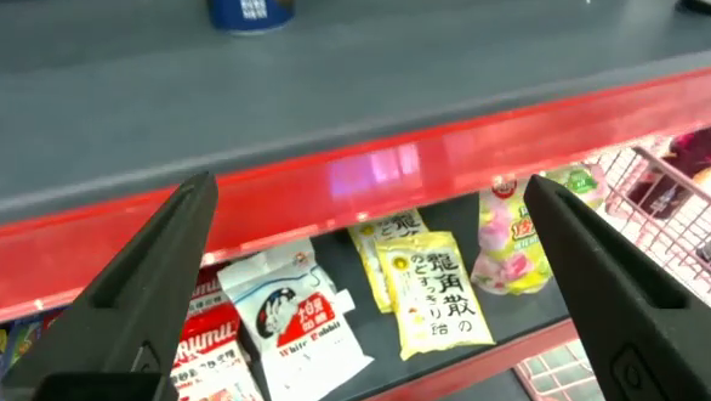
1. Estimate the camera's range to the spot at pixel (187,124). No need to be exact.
About 0.20 m.
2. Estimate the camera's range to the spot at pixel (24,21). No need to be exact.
About 0.32 m.
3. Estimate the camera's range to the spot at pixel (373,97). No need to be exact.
About 0.22 m.
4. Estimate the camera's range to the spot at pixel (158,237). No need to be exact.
About 0.10 m.
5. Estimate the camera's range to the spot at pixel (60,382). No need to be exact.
About 0.06 m.
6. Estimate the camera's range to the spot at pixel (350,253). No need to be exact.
About 0.65 m.
